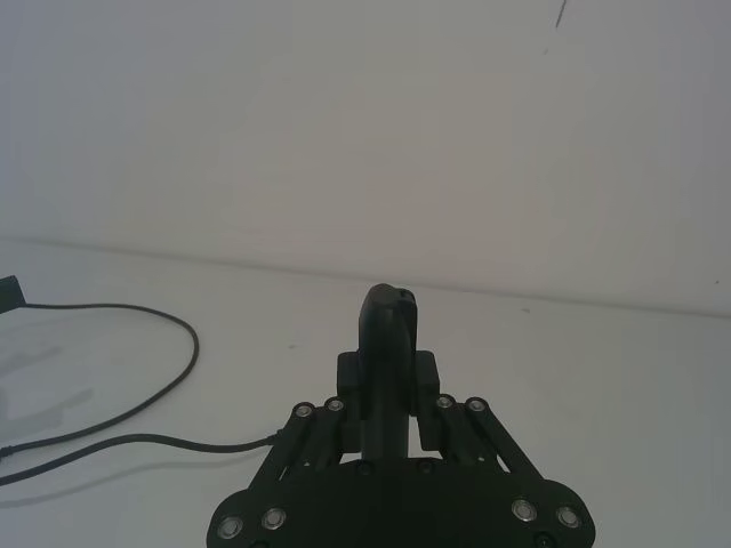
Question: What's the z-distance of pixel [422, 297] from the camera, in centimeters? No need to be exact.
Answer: 60

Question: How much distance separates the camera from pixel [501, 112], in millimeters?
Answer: 530

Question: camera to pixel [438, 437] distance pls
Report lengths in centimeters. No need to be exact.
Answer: 14

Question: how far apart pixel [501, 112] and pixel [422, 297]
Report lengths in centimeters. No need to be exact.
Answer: 25

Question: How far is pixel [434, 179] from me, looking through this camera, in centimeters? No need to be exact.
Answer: 58

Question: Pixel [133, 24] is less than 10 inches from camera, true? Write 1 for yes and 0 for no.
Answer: 0

